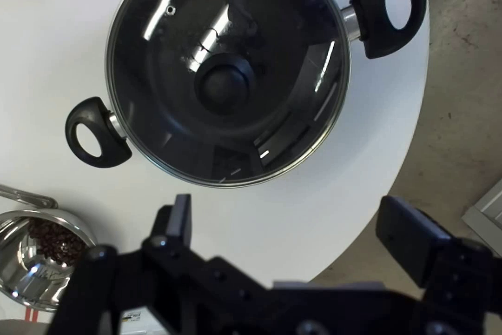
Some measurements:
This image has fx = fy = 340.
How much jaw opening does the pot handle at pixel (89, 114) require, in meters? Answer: 0.054 m
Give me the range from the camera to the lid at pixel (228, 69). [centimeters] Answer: 30.4 cm
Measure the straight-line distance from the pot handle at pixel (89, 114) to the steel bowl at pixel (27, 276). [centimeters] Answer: 34.1 cm
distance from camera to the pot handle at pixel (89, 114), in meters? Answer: 0.381 m
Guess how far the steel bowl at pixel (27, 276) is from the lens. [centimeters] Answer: 55.9 cm
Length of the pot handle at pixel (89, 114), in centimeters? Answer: 7.7 cm
